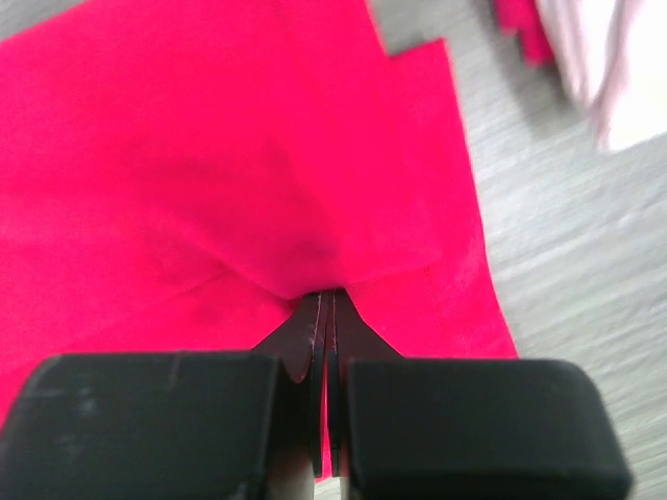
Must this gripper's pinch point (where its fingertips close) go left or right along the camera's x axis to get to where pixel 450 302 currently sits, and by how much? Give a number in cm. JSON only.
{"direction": "right", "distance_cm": 4.5}

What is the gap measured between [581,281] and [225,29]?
0.499ft

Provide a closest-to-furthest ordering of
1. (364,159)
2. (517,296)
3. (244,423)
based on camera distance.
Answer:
1. (244,423)
2. (364,159)
3. (517,296)

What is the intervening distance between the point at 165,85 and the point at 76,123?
3.0 centimetres

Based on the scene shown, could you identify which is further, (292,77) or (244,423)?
(292,77)

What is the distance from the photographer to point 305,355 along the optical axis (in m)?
0.085

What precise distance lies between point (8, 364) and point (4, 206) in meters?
0.061

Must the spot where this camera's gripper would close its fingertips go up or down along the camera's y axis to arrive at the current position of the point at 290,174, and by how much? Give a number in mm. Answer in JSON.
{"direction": "up", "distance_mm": 42}

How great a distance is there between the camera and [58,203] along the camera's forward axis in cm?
13.3

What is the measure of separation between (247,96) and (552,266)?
12.4cm

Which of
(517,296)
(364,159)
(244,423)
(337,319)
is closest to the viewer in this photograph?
(244,423)

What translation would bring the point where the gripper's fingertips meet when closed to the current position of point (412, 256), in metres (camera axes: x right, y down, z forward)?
(0.029, -0.015, -0.009)

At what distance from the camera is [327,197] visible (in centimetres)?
13.4

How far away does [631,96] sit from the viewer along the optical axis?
0.099 m

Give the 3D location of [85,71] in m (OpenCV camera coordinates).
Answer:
(-0.074, -0.053, 0.120)

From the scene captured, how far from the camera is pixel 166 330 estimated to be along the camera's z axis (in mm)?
151

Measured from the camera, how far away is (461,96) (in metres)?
0.133

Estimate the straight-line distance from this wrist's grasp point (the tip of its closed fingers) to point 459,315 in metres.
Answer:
0.049

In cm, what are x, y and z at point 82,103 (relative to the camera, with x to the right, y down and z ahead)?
(-7.7, -4.4, 12.3)

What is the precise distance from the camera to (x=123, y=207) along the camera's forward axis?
0.135 meters

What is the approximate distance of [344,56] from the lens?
0.397ft

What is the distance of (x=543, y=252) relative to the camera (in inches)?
5.95

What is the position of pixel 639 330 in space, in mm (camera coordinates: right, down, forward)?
(123, 33, 163)

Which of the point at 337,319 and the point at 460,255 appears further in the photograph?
the point at 460,255

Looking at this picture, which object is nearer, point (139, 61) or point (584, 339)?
point (139, 61)

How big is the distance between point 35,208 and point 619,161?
199mm

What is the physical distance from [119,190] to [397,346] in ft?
0.367
